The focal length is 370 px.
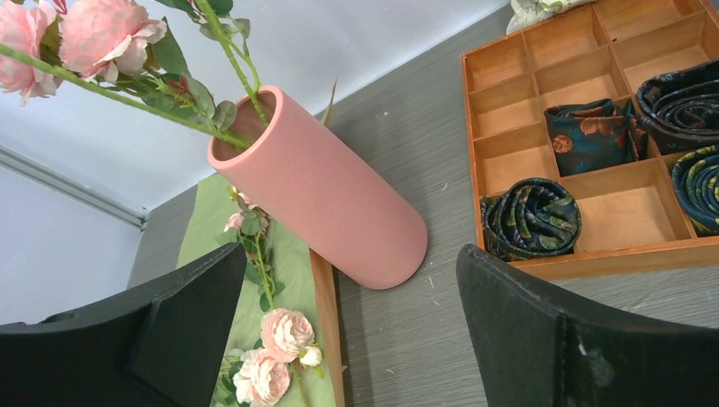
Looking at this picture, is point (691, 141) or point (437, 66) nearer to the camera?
point (691, 141)

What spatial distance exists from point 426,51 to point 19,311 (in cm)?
96.1

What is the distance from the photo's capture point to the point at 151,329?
0.082 meters

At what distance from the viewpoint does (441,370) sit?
39.4cm

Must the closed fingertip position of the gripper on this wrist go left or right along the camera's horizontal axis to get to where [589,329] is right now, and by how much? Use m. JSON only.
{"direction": "right", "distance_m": 0.046}

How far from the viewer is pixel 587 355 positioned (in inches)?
2.63

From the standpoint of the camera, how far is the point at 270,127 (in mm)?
283

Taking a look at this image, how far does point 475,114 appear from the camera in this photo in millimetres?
511

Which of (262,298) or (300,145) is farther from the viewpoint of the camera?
(262,298)

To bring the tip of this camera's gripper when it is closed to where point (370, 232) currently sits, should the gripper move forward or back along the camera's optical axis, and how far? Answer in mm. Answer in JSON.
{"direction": "forward", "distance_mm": 235}

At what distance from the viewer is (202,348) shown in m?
0.109

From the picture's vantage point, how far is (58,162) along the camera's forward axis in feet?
2.798

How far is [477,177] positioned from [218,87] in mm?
553

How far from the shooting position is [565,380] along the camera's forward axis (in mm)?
74

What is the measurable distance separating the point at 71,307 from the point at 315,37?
0.799 meters

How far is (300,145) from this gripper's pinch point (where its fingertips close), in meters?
0.173

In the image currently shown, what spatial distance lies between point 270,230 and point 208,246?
6.89 inches

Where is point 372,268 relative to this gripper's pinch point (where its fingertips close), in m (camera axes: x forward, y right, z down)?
(0.273, 0.023, 0.051)

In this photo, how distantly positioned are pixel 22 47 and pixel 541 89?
0.526 meters

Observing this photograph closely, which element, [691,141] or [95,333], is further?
[691,141]

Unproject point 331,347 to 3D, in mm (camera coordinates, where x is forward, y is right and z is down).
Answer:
(439, -28, 167)

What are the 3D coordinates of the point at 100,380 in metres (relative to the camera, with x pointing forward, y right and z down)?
(0.066, -0.046, 0.031)

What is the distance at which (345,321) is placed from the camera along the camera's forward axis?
0.488m

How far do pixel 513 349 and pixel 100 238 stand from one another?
3.569 feet

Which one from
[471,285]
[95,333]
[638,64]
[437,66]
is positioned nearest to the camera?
[95,333]

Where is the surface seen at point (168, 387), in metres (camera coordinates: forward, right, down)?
(0.090, -0.046, 0.045)

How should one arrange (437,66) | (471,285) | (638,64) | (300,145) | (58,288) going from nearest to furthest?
(471,285)
(300,145)
(638,64)
(437,66)
(58,288)
